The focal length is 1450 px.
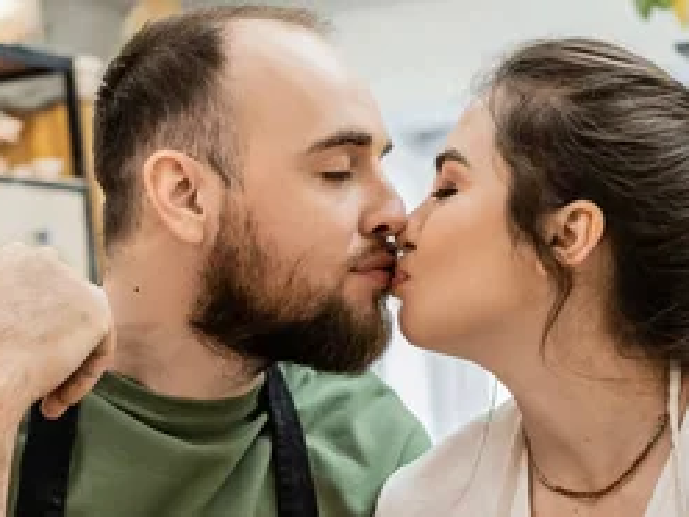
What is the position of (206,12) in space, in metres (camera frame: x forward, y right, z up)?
(1.78, -0.17, 0.30)

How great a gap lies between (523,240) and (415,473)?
30 cm

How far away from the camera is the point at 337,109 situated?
1.67 meters

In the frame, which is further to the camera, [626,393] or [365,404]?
[365,404]

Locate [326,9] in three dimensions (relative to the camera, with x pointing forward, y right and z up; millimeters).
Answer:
(4793, -60, 822)

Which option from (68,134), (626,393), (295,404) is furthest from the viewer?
(68,134)

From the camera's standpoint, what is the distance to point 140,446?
158 centimetres

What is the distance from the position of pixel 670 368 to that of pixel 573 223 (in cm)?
18

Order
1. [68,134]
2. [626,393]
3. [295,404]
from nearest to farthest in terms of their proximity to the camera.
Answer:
[626,393]
[295,404]
[68,134]

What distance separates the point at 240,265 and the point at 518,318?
33 cm

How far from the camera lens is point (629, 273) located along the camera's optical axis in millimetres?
1487

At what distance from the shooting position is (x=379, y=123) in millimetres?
1722

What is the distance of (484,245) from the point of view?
4.83 ft

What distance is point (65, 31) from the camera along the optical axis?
474cm

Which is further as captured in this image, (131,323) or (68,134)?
(68,134)

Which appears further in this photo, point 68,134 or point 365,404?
point 68,134

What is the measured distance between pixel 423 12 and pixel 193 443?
10.9ft

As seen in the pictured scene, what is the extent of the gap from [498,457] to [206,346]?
350 millimetres

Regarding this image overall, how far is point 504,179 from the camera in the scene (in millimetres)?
1491

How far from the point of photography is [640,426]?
4.85 feet

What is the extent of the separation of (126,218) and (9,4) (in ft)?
7.49

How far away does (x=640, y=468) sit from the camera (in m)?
1.47

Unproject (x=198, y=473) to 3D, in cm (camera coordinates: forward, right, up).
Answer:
(161, -16, -24)
